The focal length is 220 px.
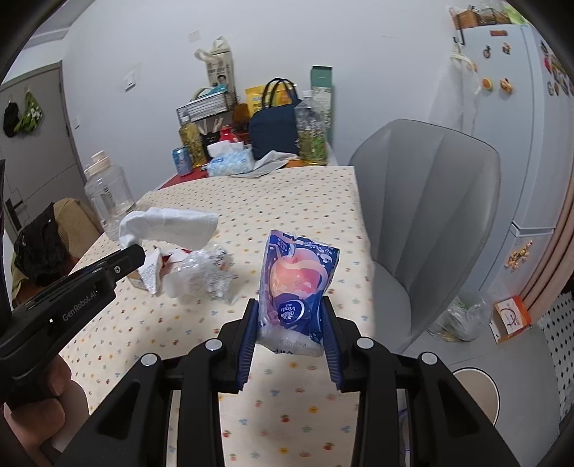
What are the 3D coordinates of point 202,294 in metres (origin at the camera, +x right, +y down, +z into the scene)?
(-0.115, 0.065, 0.281)

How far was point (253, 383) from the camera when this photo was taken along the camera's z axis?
0.181 meters

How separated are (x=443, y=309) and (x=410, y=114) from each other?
0.905 m

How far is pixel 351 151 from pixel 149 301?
103.2 centimetres

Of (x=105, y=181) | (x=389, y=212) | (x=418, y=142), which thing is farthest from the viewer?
(x=389, y=212)

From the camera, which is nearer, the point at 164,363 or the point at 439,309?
the point at 164,363

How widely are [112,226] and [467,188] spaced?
838mm

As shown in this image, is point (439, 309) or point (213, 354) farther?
point (439, 309)

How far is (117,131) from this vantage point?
96.6 cm

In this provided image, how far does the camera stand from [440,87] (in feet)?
2.131

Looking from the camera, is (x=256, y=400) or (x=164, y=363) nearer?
(x=164, y=363)

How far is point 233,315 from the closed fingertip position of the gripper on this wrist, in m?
0.144

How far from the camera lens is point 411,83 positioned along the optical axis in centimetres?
69.6

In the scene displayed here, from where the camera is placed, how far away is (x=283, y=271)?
0.126m

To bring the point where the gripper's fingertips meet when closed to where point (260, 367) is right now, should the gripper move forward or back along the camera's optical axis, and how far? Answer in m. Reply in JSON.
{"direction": "forward", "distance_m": 0.064}

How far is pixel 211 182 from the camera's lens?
61.1 centimetres

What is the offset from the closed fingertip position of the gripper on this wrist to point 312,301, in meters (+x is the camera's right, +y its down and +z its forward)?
(0.013, -0.007, -0.014)

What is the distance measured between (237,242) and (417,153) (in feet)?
1.709

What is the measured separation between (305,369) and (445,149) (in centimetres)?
57.4

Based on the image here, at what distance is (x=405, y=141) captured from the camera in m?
0.511

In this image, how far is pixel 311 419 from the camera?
0.481 ft

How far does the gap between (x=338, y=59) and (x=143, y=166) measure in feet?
4.106

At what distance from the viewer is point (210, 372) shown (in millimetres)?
63

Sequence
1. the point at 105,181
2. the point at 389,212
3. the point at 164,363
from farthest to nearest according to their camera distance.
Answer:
1. the point at 389,212
2. the point at 105,181
3. the point at 164,363

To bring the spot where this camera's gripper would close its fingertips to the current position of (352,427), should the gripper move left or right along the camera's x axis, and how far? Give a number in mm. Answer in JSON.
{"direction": "right", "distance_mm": 55}

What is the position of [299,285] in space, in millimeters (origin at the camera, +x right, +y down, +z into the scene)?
(7, 22, 120)

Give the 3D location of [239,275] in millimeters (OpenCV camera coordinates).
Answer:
(-66, 40, 302)
